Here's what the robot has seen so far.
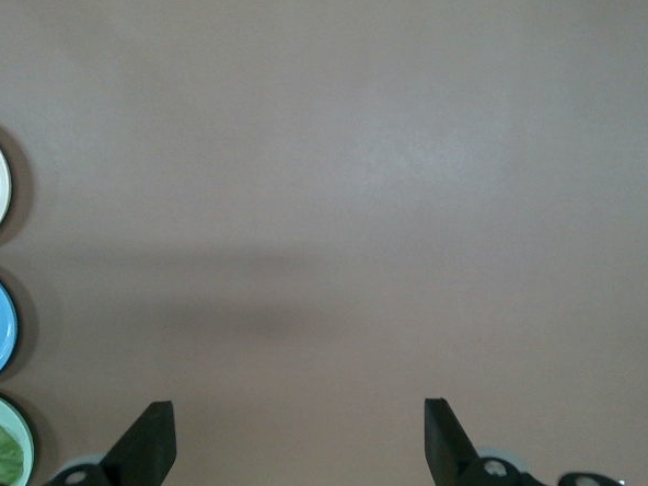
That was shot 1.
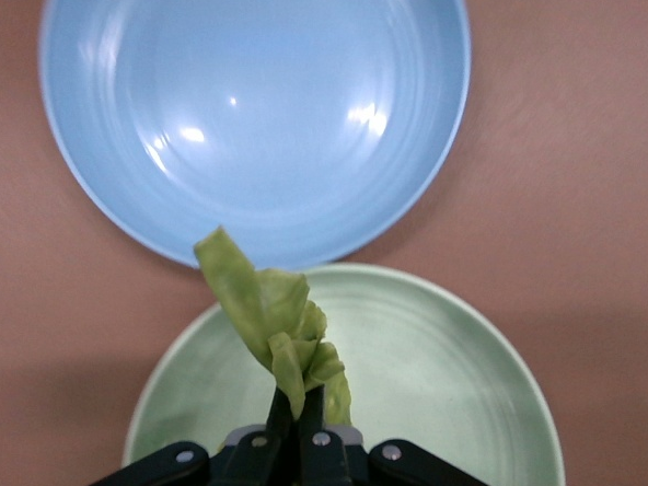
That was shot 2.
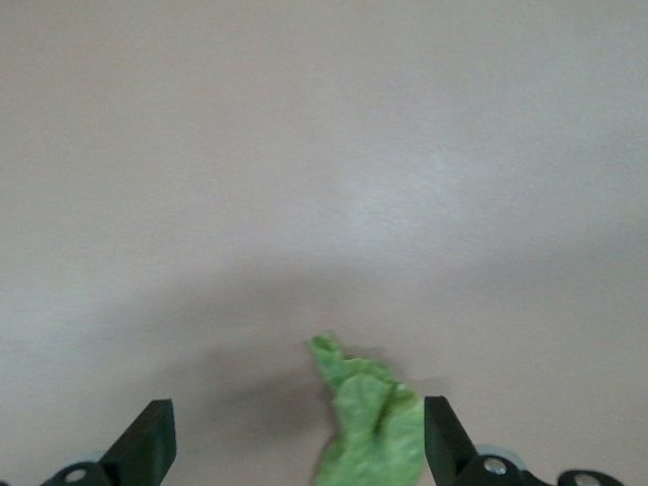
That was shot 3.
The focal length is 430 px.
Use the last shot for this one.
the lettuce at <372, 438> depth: 242 mm.
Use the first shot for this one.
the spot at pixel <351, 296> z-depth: 595 mm.
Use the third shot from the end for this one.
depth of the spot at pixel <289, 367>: 609 mm.
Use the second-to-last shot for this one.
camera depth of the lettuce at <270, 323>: 140 mm.
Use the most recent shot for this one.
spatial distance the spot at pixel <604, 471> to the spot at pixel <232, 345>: 254 mm.
